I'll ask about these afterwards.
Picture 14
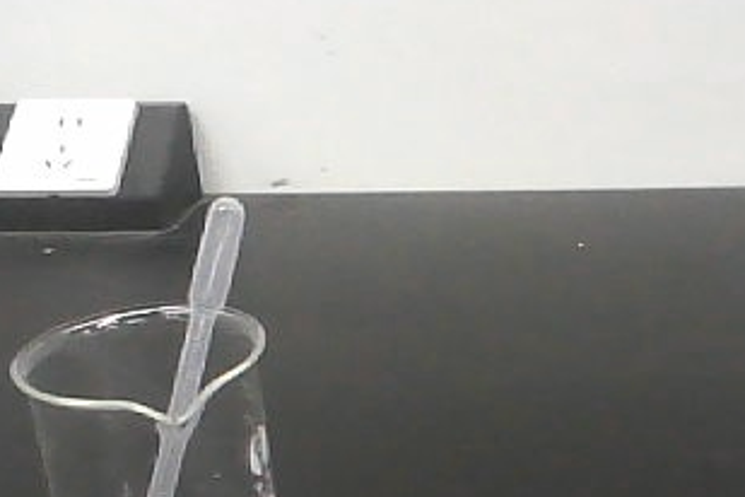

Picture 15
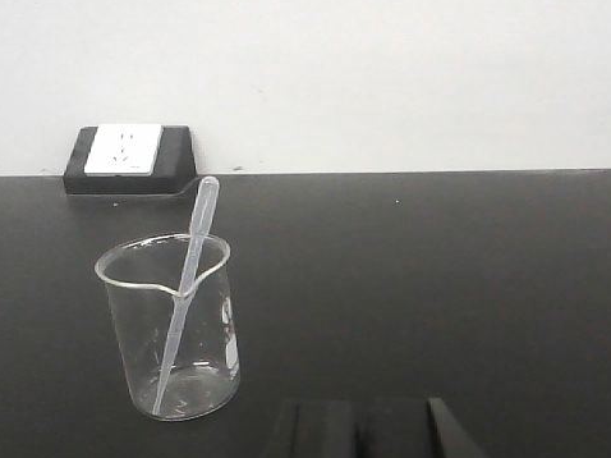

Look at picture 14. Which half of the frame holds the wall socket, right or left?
Left.
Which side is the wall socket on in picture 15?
Left.
